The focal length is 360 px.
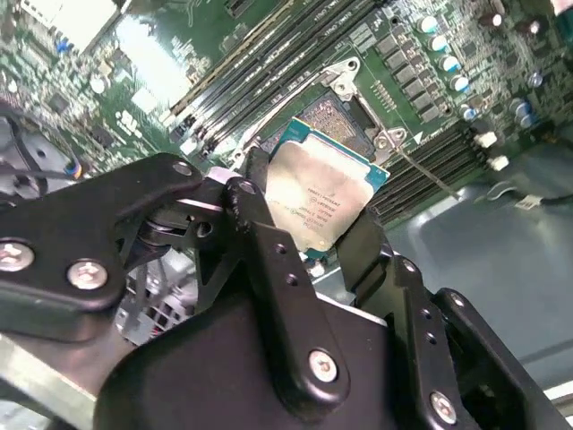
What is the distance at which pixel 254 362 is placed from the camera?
0.064 metres

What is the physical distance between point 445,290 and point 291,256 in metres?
0.060

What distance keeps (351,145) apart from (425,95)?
0.054m

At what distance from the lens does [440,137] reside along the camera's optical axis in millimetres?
236

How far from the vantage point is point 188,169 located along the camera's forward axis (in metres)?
0.104

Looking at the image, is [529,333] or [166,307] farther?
[166,307]

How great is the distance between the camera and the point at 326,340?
0.067m

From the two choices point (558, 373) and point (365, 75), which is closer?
point (558, 373)

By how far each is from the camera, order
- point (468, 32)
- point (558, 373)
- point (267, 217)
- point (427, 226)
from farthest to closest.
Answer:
point (427, 226) > point (468, 32) > point (558, 373) > point (267, 217)

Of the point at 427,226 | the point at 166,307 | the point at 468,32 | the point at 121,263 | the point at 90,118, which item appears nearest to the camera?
the point at 121,263

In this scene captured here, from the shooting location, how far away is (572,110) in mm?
226

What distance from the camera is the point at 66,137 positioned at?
0.801 feet

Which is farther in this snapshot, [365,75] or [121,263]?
[365,75]

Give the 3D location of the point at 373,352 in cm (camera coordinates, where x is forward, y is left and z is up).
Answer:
(8.1, -2.0, -3.2)

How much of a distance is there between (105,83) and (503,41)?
24.4 cm

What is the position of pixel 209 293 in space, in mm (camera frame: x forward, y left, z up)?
(98, 21, -22)

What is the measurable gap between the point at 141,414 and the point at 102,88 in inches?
8.98

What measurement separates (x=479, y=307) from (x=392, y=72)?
0.477 ft

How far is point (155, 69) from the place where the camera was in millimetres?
219

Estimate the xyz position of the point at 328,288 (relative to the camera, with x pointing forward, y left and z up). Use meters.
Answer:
(0.284, -0.034, -0.060)

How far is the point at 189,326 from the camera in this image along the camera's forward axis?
0.215ft

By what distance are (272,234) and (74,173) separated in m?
0.206

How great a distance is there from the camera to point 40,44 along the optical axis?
0.697 feet
